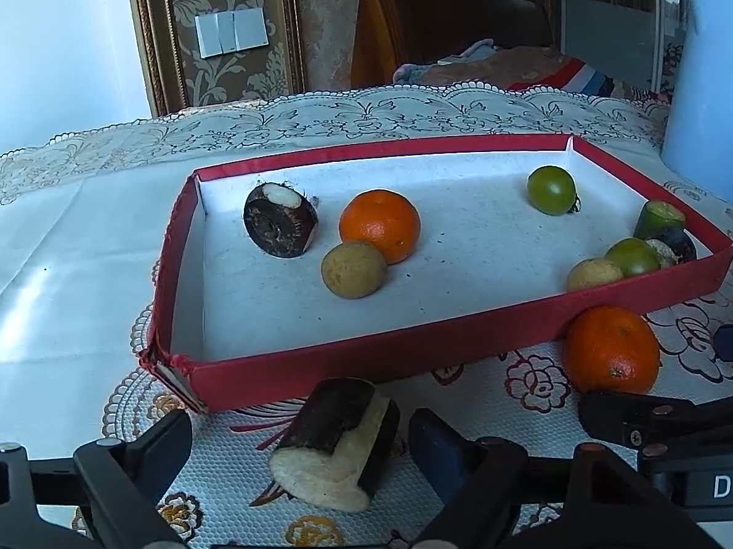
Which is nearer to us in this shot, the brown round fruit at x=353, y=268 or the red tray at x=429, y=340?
the red tray
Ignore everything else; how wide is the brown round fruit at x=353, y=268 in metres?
~0.031 metres
